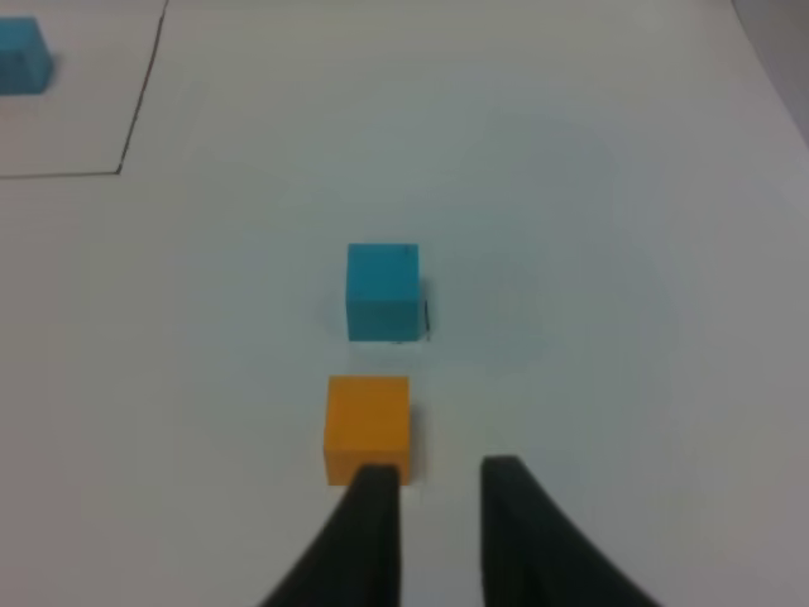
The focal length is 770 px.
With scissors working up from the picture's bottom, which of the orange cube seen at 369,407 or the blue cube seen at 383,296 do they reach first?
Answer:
the orange cube
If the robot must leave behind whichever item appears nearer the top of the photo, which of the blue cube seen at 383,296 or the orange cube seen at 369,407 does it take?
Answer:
the orange cube
